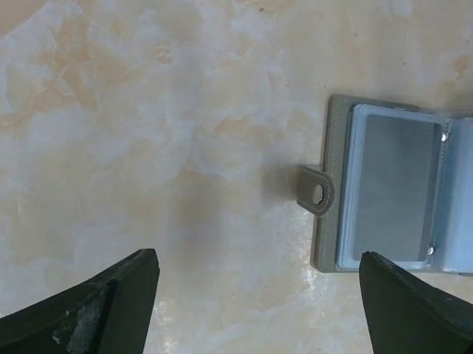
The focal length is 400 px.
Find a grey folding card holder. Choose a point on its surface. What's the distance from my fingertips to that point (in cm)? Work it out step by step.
Where the fingertips would meet: at (255, 262), depth: about 14.9 cm
Grey folding card holder: at (435, 189), depth: about 24.5 cm
Forward = object depth - fingertip depth = 24.5 - 14.9 = 9.6 cm
Right of the fingertips: about 11.1 cm
Down from the fingertips: about -3.2 cm
Distance = sqrt(forward^2 + right^2 + down^2) = sqrt(9.6^2 + 11.1^2 + (-3.2)^2) = 15.0 cm
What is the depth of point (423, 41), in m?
0.243
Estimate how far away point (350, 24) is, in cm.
23.0
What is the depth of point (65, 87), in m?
0.195
